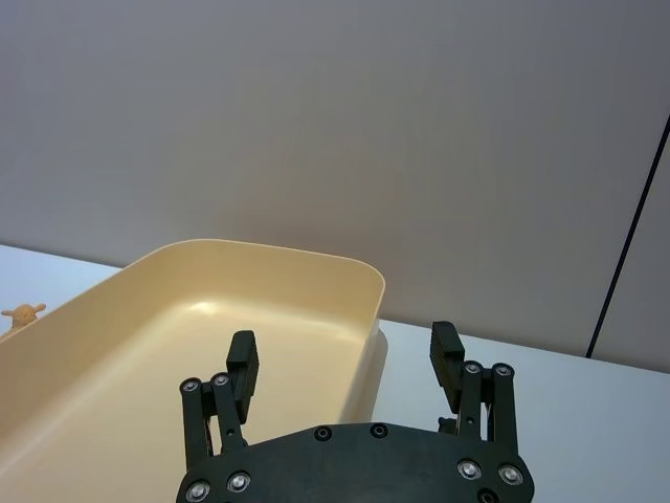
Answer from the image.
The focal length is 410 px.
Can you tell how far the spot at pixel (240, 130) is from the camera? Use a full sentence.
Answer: The camera is separated from the spot at pixel (240, 130) by 429mm.
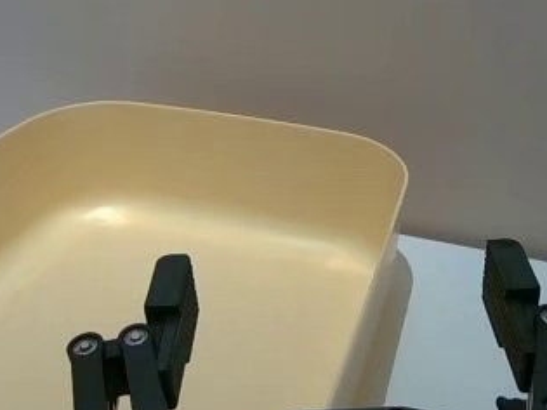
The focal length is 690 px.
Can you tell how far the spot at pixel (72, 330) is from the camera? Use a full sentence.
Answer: The camera is separated from the spot at pixel (72, 330) by 396mm.
